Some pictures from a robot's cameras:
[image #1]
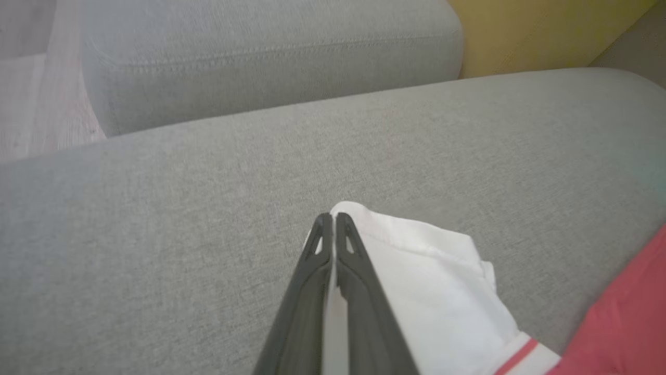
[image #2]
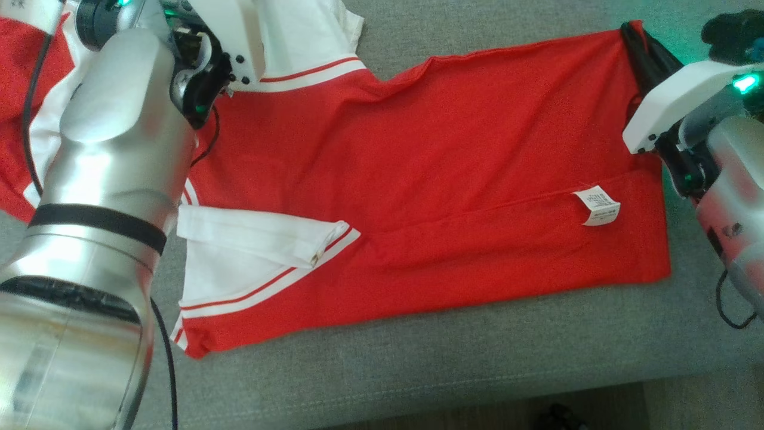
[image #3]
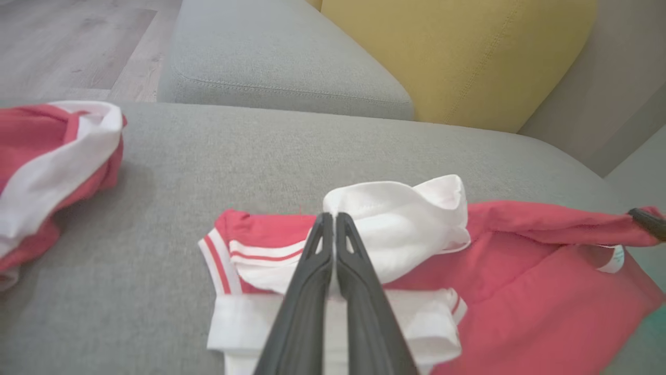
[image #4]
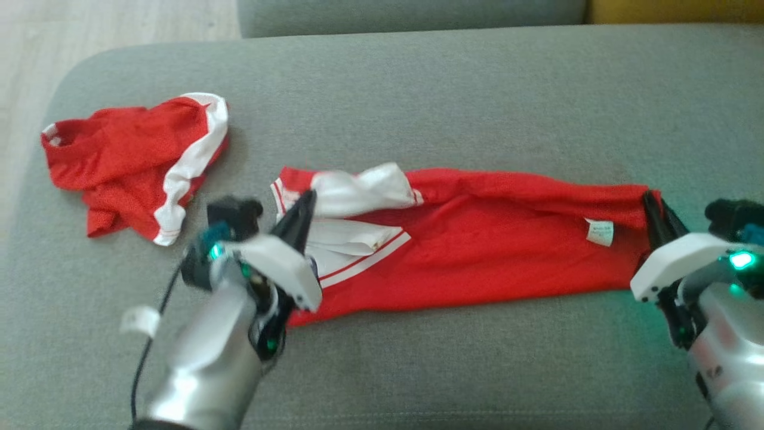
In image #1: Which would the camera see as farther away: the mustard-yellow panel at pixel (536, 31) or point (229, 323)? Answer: The mustard-yellow panel at pixel (536, 31)
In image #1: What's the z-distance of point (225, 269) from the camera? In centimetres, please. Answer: 13.0 cm
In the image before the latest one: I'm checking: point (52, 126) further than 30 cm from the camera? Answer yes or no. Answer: No
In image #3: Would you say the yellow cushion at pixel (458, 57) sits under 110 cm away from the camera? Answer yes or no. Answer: Yes
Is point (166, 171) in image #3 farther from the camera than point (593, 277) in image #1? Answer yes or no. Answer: Yes
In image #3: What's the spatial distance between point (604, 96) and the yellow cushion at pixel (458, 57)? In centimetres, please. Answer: 36.5 cm
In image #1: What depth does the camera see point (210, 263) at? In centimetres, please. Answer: 13.1 cm
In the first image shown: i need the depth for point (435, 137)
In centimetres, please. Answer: 20.5 cm
